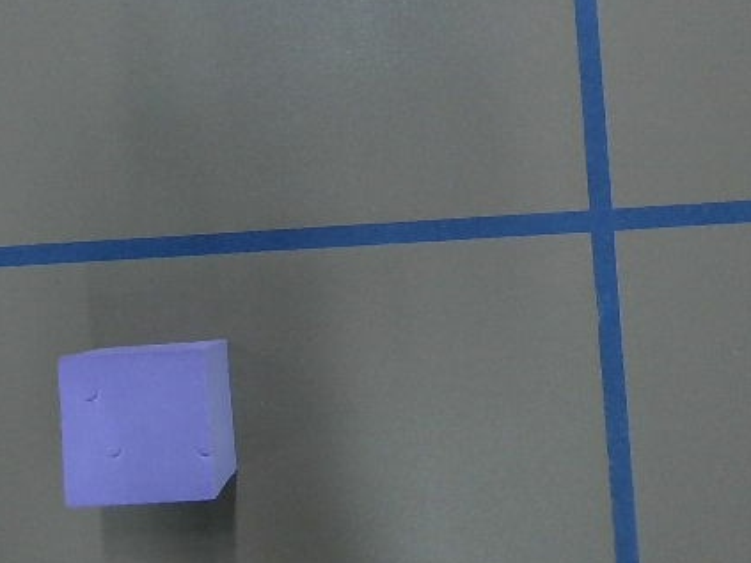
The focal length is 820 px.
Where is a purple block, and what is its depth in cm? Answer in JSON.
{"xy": [146, 409], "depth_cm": 33.0}
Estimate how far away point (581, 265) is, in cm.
37.5
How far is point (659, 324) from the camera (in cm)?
37.0
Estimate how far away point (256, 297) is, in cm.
38.8
